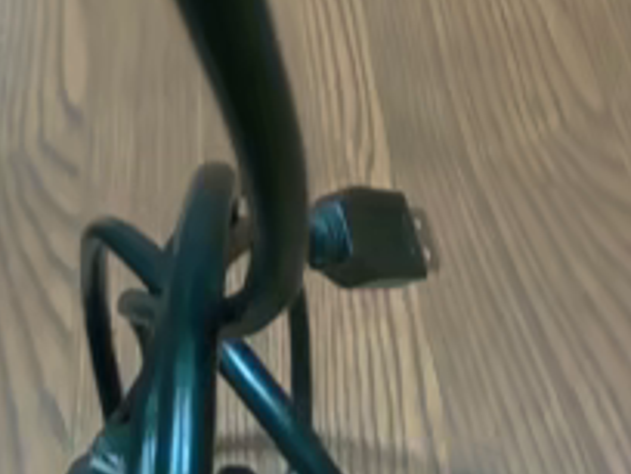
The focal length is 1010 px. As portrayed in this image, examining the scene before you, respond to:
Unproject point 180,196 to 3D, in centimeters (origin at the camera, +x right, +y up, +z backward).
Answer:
(-7.0, 2.1, -51.2)

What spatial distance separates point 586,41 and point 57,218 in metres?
0.317

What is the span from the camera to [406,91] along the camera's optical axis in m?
0.561

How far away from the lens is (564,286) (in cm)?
50.2

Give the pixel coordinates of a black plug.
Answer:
[369,240]

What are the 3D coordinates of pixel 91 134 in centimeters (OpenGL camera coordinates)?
(-12.1, 5.5, -52.8)

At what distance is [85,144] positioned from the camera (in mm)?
524

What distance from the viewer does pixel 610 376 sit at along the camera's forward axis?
47.7 centimetres

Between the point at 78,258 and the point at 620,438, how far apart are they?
257mm

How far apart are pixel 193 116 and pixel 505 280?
0.600ft

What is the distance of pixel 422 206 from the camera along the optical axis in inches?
20.46

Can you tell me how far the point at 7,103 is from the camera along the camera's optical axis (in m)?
0.534

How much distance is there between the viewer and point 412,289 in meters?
0.493

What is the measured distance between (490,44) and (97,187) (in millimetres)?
240

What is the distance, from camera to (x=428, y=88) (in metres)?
0.564
